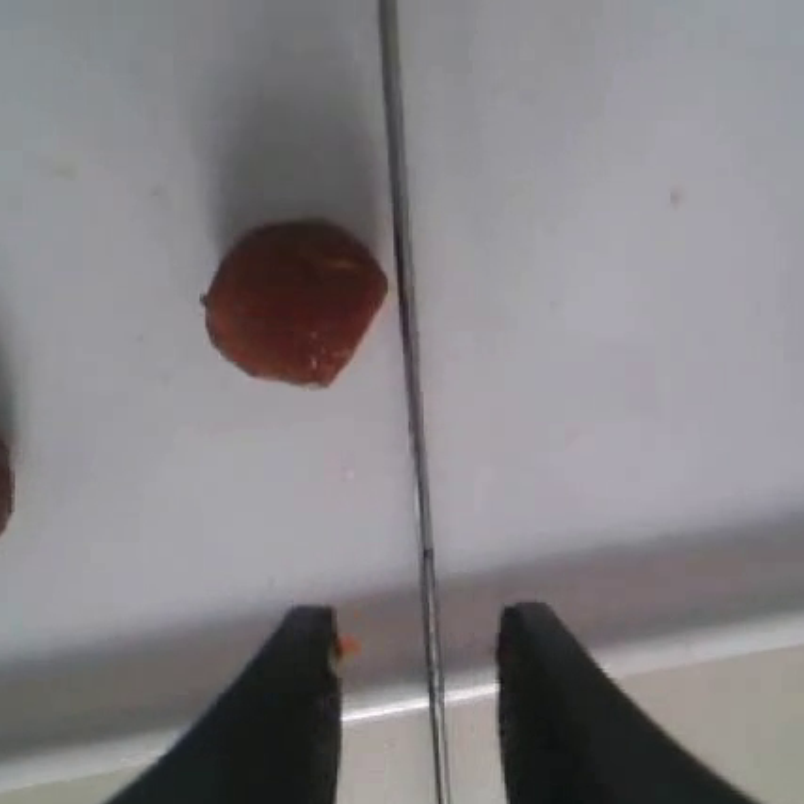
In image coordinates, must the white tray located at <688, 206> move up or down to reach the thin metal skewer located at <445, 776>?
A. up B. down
B.

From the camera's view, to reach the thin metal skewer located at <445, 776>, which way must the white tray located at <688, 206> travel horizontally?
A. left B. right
A.

